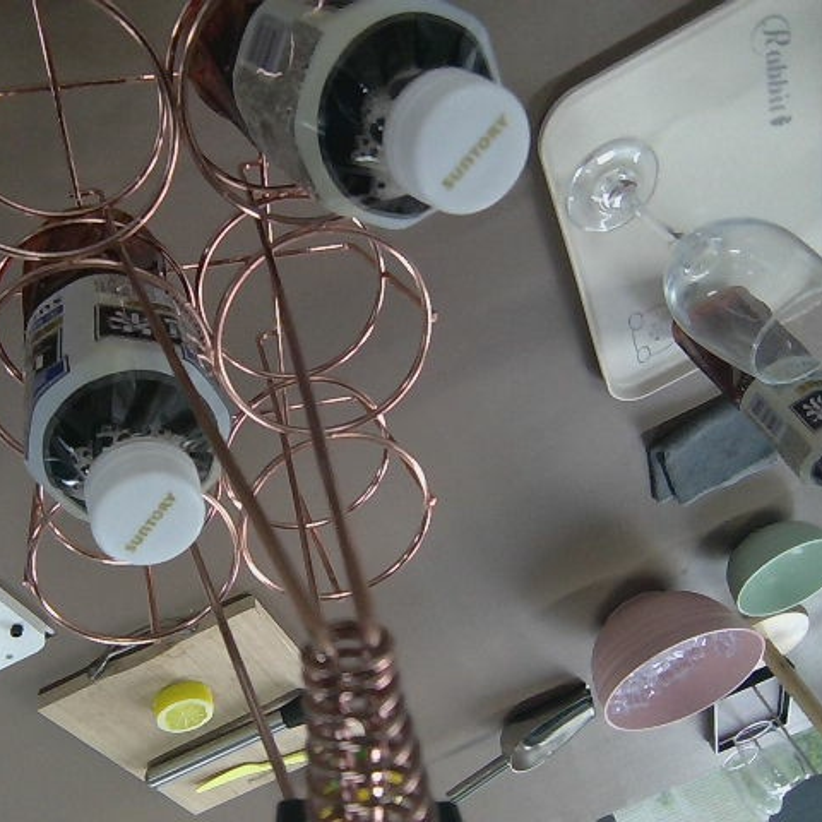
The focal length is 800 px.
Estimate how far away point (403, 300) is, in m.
0.58
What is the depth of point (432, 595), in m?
0.83
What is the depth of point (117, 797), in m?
0.96
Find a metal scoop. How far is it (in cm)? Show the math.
Position in the image: (538, 728)
Opposite edges: (504, 727), (536, 765)
Span in the image = √((536 − 504)² + (765 − 727)²) = 50 px
Physical span ≈ 6.3 cm
Distance from the camera = focal length × physical span / span in the image = 800 × 6.3 / 50 = 100.8 cm
